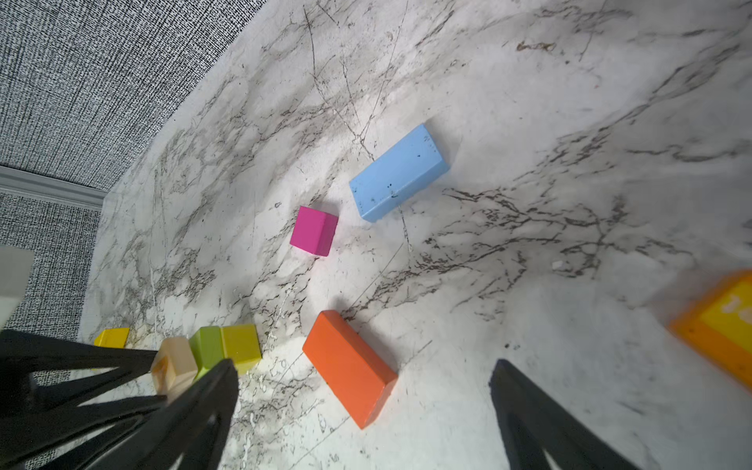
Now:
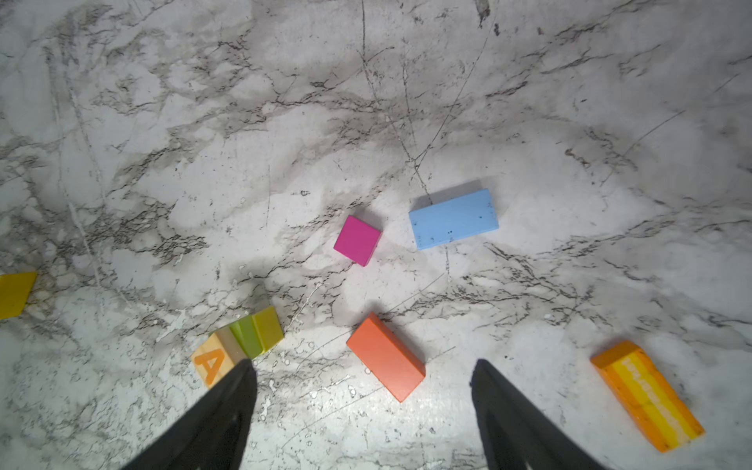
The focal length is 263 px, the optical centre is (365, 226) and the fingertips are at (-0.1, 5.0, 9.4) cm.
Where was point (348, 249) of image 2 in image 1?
[302, 241]
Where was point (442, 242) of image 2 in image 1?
[385, 201]
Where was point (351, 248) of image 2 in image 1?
[305, 239]
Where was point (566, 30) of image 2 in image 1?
out of view
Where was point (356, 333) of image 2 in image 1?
[310, 337]
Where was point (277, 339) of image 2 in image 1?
[255, 360]
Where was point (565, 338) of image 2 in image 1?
[601, 295]
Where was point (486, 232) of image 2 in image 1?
[438, 176]
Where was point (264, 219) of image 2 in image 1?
[251, 239]
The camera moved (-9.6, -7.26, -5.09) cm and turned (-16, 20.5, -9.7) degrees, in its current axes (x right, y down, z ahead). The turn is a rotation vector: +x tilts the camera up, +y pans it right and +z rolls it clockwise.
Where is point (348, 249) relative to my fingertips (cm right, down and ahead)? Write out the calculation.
Same point in image 1: (302, 241)
Lens distortion: small
Corrected for the turn = (302, 241) rotated by (16, -20.5, 9.7) degrees = (188, 139)
Parallax in x = 188 - 348 = -160 px
Pixels from centre = 188 - 365 = -177 px
Depth = (focal length * move right - pixels from centre * move ahead) / parallax = (263 * (-9.6) - (-177) * (-5.09)) / (-160) = (-2524.8 - 900.93) / (-160) = -3425.73 / (-160) = 21.4 cm
Right of the camera = (x - centre x) * depth / focal length = (348 - 365) * 21.4 / 263 = -1.4 cm
Down from the camera = (y - centre y) * depth / focal length = (249 - 226) * 21.4 / 263 = 1.9 cm
Offset = (right, down, depth) - fingertips = (-1.4, 1.9, 21.4) - (-0.1, 5.0, 9.4) = (-1.3, -3.1, 12.0) cm
Would the fingertips close on that exact spot? no
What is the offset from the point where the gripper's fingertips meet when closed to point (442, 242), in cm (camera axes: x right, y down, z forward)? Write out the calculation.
Same point in image 1: (385, 201)
Lens distortion: small
Corrected for the turn = (385, 201) rotated by (16, -20.5, 9.7) degrees = (298, 116)
Parallax in x = 298 - 442 = -144 px
Pixels from centre = 298 - 365 = -67 px
Depth = (focal length * move right - pixels from centre * move ahead) / parallax = (263 * (-9.6) - (-67) * (-5.09)) / (-144) = (-2524.8 - 341.03) / (-144) = -2865.83 / (-144) = 19.9 cm
Right of the camera = (x - centre x) * depth / focal length = (442 - 365) * 19.9 / 263 = 5.8 cm
Down from the camera = (y - centre y) * depth / focal length = (242 - 226) * 19.9 / 263 = 1.2 cm
Offset = (right, down, depth) - fingertips = (5.8, 1.2, 19.9) - (-0.1, 5.0, 9.4) = (5.9, -3.8, 10.5) cm
Would the fingertips close on that exact spot? no
